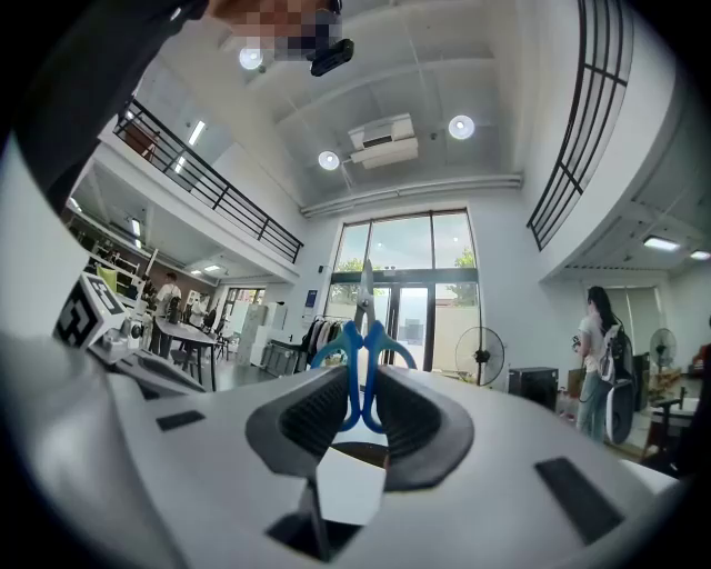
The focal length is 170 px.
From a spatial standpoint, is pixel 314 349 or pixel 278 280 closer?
pixel 314 349

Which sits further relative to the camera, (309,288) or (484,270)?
(309,288)

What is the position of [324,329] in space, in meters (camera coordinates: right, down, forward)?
(-0.772, 0.983, 3.451)

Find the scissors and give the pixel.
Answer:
(361, 332)

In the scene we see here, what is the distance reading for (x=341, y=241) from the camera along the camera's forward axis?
4989 millimetres

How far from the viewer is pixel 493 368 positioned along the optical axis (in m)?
1.824

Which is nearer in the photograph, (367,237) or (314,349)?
(314,349)

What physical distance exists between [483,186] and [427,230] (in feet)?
6.026

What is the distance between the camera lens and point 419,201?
4.089m

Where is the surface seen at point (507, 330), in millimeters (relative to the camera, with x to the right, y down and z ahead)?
(2625, 854, 2407)

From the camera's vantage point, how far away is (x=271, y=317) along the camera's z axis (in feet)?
13.406

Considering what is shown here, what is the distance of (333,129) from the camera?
3.510 m

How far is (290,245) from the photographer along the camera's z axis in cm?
479.4

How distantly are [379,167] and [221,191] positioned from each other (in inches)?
164.63

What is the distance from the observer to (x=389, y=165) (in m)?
4.184

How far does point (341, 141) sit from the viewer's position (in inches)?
150.00

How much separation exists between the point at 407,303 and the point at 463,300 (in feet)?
3.952

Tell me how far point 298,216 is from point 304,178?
53.94 inches
